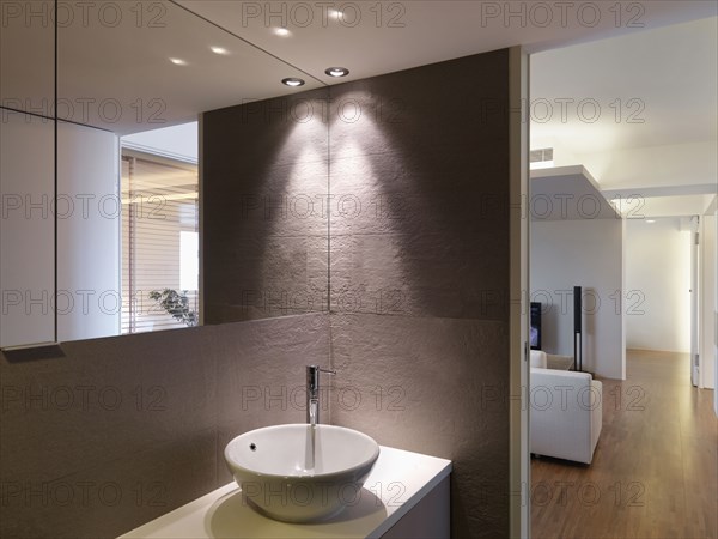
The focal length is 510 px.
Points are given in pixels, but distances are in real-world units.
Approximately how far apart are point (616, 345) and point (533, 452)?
3332 millimetres

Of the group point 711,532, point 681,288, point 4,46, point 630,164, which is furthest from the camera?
point 681,288

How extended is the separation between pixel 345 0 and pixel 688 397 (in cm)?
638

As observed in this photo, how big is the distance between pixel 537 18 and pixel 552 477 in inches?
126

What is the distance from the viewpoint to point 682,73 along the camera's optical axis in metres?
3.06

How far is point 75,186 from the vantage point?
4.00 feet

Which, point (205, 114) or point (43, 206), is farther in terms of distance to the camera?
point (205, 114)

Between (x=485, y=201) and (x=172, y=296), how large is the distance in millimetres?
1038

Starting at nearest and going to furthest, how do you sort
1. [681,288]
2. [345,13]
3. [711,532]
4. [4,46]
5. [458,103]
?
[4,46] → [345,13] → [458,103] → [711,532] → [681,288]

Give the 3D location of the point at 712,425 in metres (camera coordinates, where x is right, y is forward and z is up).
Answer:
(3.35, 4.84, -1.48)

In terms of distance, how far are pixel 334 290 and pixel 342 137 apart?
1.99 feet

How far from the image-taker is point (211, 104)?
167 cm

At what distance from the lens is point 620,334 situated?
6617 millimetres

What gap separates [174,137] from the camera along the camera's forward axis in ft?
4.95

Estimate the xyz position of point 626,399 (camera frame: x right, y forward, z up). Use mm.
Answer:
(3091, 5902, -1501)

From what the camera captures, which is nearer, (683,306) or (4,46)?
(4,46)

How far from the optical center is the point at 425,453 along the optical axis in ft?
6.00

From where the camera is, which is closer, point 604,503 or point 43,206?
point 43,206

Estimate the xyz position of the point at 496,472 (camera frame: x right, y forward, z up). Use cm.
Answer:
(46, 171, -68)

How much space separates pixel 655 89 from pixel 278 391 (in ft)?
10.2

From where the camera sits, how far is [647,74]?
122 inches

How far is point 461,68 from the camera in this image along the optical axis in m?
1.76

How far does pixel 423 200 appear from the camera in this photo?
72.1 inches
